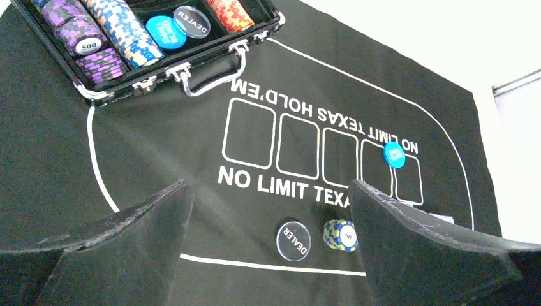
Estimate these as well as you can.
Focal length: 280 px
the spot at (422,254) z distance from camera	76 mm
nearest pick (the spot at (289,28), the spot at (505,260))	the spot at (505,260)
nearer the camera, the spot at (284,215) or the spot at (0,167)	the spot at (0,167)
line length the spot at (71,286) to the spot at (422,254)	89 mm
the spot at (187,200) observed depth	144 mm
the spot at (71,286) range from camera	62 mm
